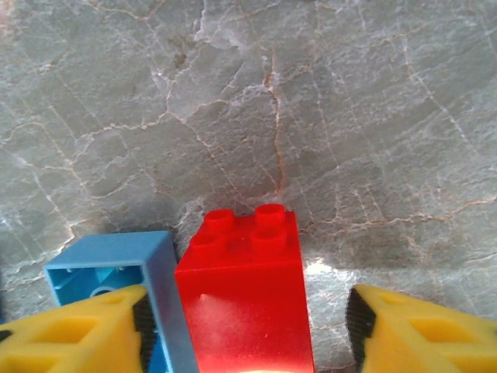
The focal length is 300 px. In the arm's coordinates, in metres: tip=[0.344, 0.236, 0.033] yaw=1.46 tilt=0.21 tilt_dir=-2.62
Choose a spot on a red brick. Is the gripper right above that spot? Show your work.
Red brick: pixel (245, 272)
Spot straight below the gripper: (252, 298)
Offset right in the image: about 0.001 m
Offset up in the image: about 0.020 m
Image right, in the arm's axes = (cos(yaw), sin(yaw)) = (cos(1.46), sin(1.46)) = (0.111, 0.994)
Image up, in the arm's axes = (-sin(yaw), cos(yaw)) = (-0.994, 0.111)
Move = offset right * image right + offset up * image up = 0.001 * (0.111, 0.994) + 0.020 * (-0.994, 0.111) = (-0.020, 0.003) m
Target = tip + move = (0.344, 0.236) + (-0.020, 0.003) = (0.324, 0.239) m
Distance to move = sqrt((-0.020)^2 + 0.003^2) = 0.02022 m
Lined up (within 0.02 m)? 0.02022 >= 0.02, so no
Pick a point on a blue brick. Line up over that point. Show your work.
Blue brick: pixel (117, 260)
Spot straight below the gripper: (252, 298)
Offset right in the image: about -0.038 m
Offset up in the image: about 0.015 m
Image right, in the arm's axes = (cos(yaw), sin(yaw)) = (cos(1.46), sin(1.46)) = (0.111, 0.994)
Image up, in the arm's axes = (-sin(yaw), cos(yaw)) = (-0.994, 0.111)
Move = offset right * image right + offset up * image up = -0.038 * (0.111, 0.994) + 0.015 * (-0.994, 0.111) = (-0.019, -0.036) m
Target = tip + move = (0.344, 0.236) + (-0.019, -0.036) = (0.325, 0.200) m
Distance to move = sqrt((-0.019)^2 + (-0.036)^2) = 0.041 m
Lined up before moving (within 0.02 m)? 0.041 >= 0.02, so no
